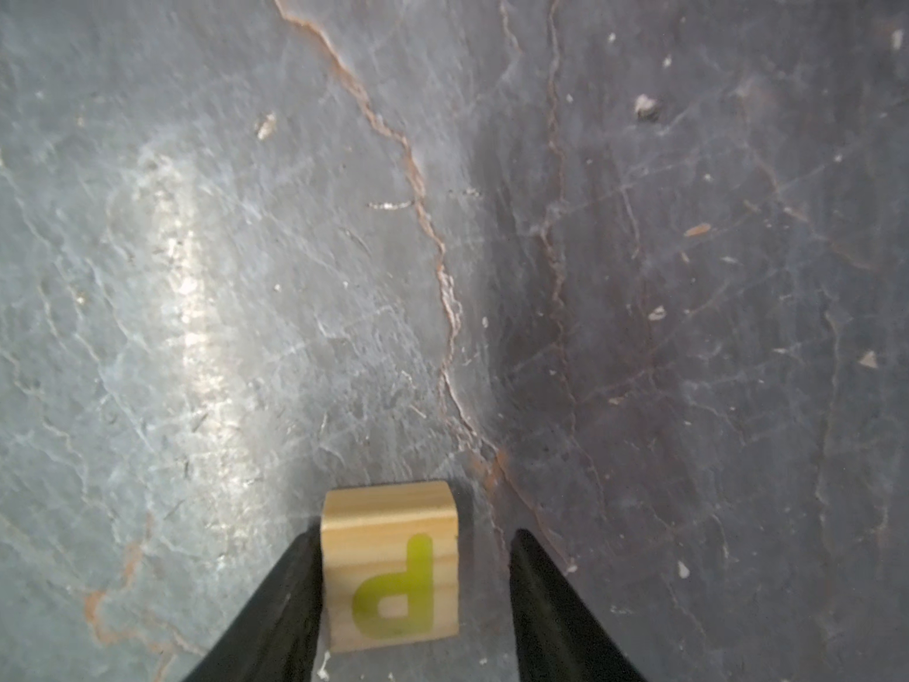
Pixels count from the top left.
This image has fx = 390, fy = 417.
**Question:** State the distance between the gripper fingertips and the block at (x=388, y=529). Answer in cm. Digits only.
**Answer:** 1.5

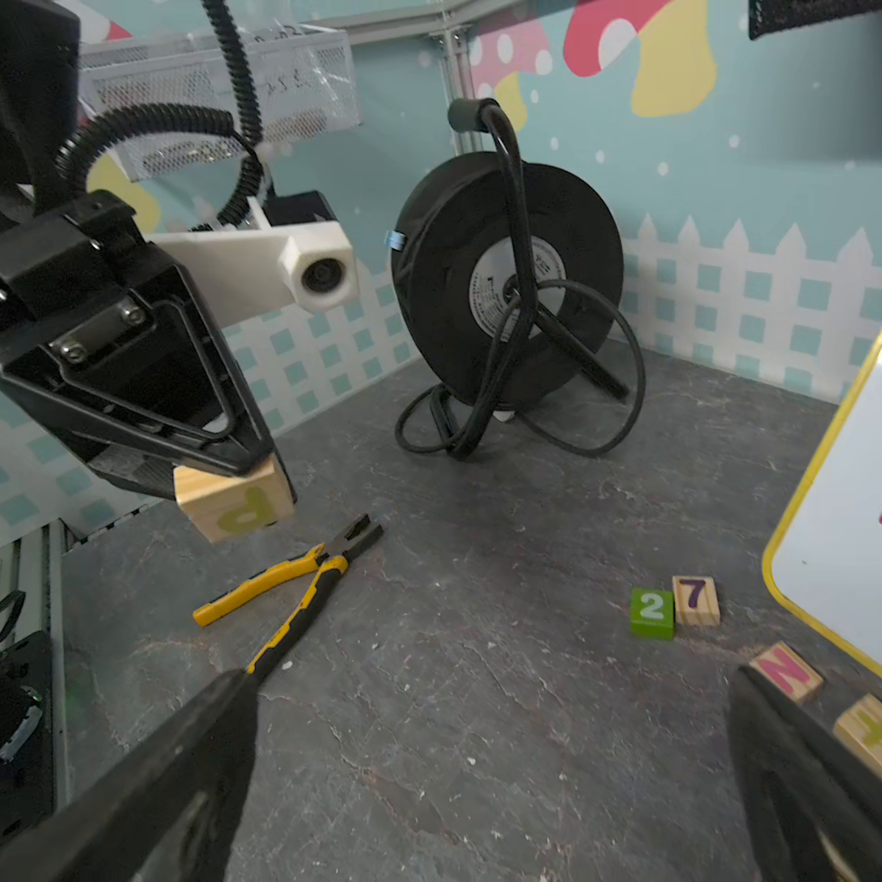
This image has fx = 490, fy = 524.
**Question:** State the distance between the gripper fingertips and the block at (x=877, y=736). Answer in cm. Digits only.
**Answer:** 30.0

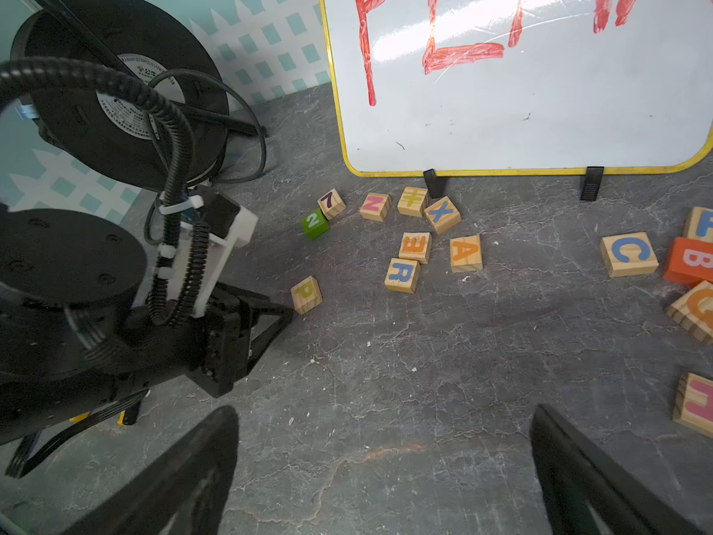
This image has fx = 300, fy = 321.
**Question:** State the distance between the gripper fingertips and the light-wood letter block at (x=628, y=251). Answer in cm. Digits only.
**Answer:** 25.1

